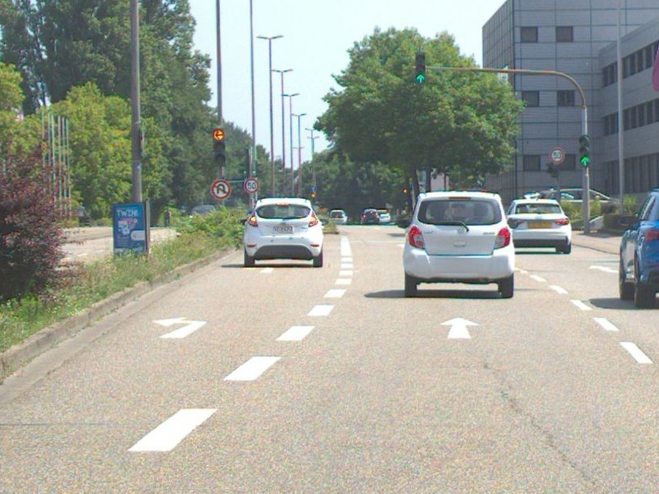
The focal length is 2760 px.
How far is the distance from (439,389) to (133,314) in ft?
40.6

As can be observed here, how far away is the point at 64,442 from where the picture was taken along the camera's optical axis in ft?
57.5

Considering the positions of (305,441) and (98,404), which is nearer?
(305,441)

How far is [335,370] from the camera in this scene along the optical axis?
81.9 ft

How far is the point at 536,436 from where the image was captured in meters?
17.9

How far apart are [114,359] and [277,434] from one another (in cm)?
821

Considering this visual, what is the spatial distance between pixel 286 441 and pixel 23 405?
3.51 meters

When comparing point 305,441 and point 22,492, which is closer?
point 22,492

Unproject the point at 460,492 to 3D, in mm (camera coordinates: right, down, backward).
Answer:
(695, 1297, -14621)

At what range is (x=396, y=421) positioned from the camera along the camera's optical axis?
62.8 ft

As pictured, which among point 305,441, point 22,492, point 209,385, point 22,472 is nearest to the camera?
point 22,492

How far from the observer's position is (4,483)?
1520 cm

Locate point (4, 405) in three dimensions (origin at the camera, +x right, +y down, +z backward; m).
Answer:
(-2.38, 1.15, -20.34)

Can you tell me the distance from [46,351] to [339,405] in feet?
16.4

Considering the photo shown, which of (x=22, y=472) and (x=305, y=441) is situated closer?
(x=22, y=472)

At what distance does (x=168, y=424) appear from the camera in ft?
62.3

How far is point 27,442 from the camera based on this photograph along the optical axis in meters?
17.6

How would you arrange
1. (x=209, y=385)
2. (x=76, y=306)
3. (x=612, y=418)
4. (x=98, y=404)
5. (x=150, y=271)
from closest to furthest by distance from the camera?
(x=612, y=418), (x=98, y=404), (x=209, y=385), (x=76, y=306), (x=150, y=271)

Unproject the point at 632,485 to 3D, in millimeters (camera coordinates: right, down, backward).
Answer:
(1650, 1291, -14990)

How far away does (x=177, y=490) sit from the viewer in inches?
581

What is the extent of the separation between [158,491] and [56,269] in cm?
1399

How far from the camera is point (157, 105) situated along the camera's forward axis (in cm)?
4565

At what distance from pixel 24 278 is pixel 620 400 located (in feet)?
30.1
